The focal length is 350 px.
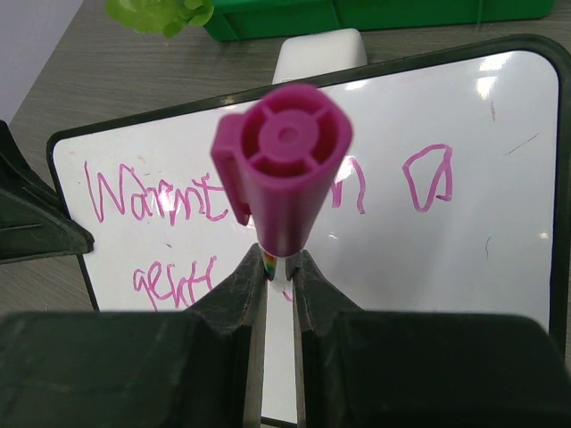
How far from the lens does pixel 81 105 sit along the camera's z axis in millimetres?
503

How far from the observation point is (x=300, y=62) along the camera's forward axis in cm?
30.1

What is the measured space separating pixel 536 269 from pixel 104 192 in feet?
0.802

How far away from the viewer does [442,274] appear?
161 millimetres

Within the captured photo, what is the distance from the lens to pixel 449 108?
0.462 feet

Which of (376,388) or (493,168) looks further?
(493,168)

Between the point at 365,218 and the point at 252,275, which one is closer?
the point at 252,275

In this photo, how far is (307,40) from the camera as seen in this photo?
0.305 meters

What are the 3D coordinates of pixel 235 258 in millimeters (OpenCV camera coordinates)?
(-30, 26, 204)

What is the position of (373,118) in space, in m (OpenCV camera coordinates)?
(0.038, -0.042, 0.153)

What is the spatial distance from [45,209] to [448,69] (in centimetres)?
26.0

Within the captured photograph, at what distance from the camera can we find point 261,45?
0.394m

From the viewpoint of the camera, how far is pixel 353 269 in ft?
0.580

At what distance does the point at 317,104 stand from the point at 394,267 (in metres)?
0.141

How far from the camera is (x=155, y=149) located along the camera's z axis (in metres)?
0.203

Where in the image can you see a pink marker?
[284, 170]

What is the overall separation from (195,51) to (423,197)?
38.9 centimetres

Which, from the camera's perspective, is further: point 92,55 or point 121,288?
point 92,55
